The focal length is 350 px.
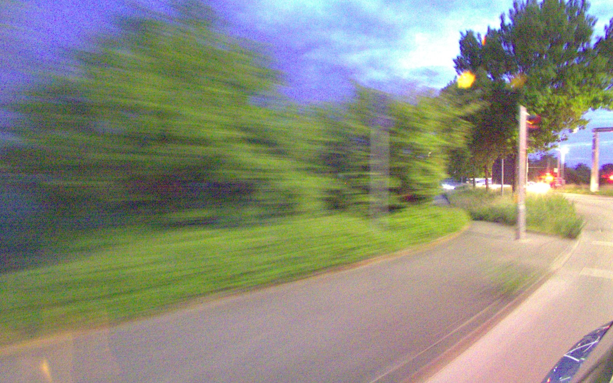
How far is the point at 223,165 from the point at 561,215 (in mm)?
12106

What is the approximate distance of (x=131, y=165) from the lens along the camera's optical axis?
5.19m

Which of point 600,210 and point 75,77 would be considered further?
point 600,210

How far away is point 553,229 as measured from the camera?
1050 cm

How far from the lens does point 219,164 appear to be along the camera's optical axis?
4.86m

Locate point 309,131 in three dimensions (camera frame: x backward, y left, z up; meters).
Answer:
(-6.57, -0.06, 1.08)

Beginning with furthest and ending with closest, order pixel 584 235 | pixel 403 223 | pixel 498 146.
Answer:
pixel 498 146 → pixel 584 235 → pixel 403 223

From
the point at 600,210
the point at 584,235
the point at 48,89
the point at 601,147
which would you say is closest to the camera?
the point at 48,89

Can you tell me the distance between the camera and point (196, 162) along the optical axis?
4868mm

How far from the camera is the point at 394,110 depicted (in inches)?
302

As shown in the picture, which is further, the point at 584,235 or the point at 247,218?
the point at 584,235

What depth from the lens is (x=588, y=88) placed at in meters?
15.2

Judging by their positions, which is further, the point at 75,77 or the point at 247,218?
the point at 247,218

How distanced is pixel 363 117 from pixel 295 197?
3221mm

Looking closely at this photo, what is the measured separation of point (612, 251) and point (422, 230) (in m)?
4.20

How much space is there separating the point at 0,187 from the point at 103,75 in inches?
103

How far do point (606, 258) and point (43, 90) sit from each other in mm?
10285

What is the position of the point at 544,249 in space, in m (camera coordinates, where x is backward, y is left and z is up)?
(-8.00, -5.21, -1.20)

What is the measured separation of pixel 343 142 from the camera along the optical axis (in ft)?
25.3

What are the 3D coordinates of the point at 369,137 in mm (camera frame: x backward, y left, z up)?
(-7700, -1365, 1136)

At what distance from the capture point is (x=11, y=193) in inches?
201

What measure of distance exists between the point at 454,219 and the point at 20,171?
9531mm

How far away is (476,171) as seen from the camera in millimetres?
49852
